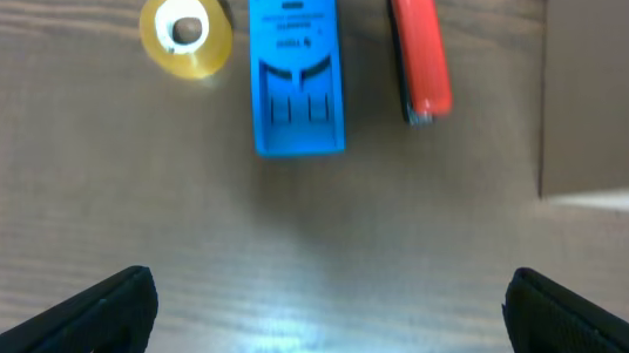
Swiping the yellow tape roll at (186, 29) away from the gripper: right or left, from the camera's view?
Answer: Left.
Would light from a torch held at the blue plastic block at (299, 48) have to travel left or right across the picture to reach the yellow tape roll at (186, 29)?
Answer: Left.
